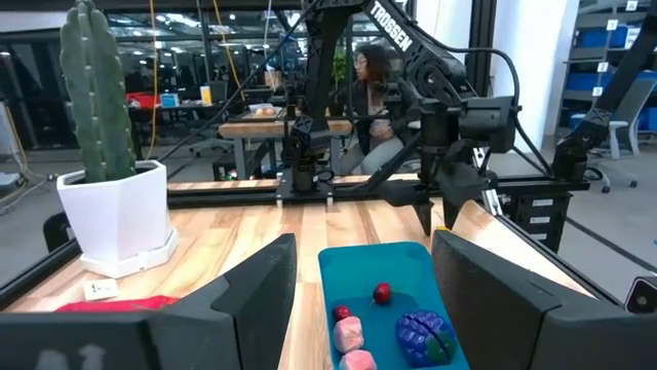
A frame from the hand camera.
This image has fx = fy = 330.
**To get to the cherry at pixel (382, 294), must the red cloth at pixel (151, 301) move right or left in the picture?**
right

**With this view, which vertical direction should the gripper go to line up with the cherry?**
down

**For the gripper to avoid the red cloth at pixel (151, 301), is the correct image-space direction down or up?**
up

